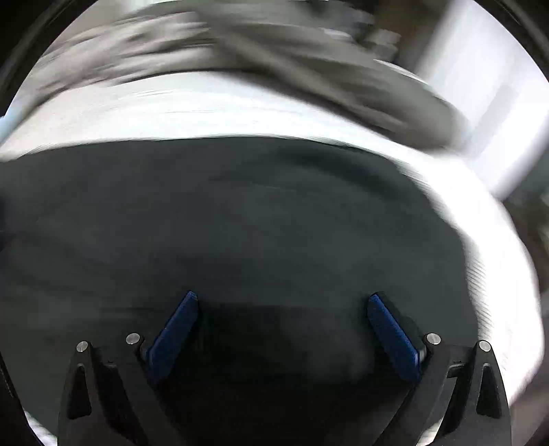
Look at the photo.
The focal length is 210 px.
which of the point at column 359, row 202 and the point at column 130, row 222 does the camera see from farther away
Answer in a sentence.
Between the point at column 359, row 202 and the point at column 130, row 222, the greater distance from the camera belongs to the point at column 359, row 202.

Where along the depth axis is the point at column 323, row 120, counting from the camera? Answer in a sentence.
The point at column 323, row 120 is at a depth of 33.0cm.

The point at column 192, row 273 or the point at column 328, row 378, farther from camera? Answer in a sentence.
Between the point at column 192, row 273 and the point at column 328, row 378, the more distant from the lens is the point at column 192, row 273.

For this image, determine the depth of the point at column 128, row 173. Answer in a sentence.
Seen from the camera, the point at column 128, row 173 lies at a depth of 15.9cm.

